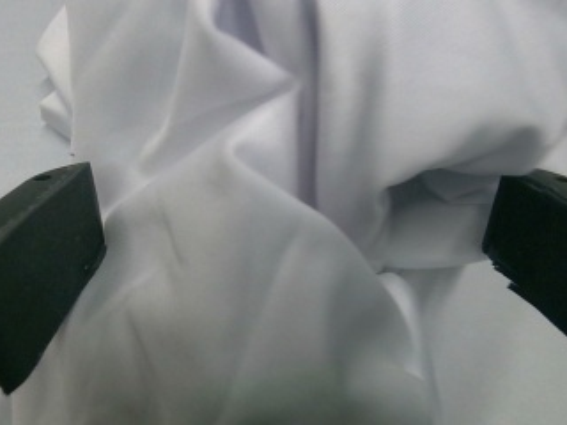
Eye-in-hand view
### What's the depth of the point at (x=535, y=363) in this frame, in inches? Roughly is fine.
Along the camera's viewing axis, the point at (x=535, y=363) is 6 in out.

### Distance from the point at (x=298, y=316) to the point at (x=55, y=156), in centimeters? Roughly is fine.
Measured point to point, the point at (x=55, y=156) and the point at (x=298, y=316) are 9 cm apart.

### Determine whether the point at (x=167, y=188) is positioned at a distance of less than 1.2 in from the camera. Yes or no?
No.

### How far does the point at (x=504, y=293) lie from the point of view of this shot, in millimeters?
From the lens, the point at (x=504, y=293) is about 147 mm away.

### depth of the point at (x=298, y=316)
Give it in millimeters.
The range from the camera to the point at (x=298, y=316) is 60 mm.

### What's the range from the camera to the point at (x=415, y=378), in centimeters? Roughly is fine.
The point at (x=415, y=378) sits 6 cm from the camera.

